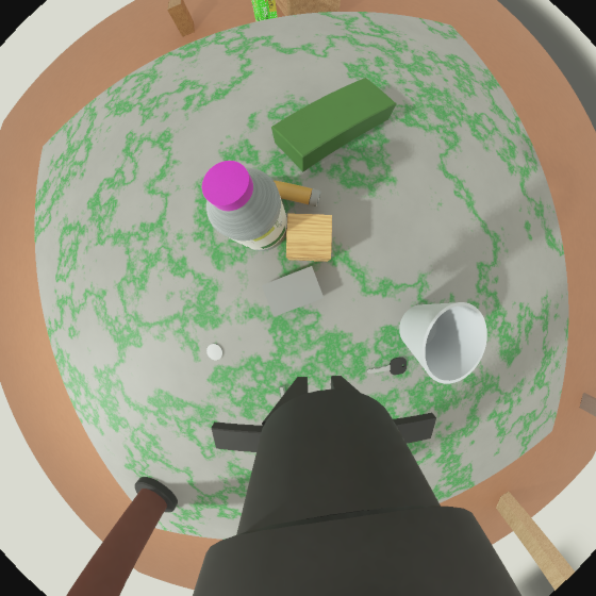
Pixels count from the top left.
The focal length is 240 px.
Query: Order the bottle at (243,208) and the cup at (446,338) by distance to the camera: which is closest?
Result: bottle
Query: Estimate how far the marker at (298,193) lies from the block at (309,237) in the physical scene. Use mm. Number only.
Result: 58
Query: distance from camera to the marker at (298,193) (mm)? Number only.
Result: 238
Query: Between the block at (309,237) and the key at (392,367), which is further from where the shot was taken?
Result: key
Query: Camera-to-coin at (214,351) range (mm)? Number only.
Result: 272
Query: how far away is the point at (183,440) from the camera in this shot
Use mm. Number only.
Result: 289
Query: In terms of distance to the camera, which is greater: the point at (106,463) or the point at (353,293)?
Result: point at (106,463)
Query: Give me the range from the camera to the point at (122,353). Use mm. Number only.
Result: 280
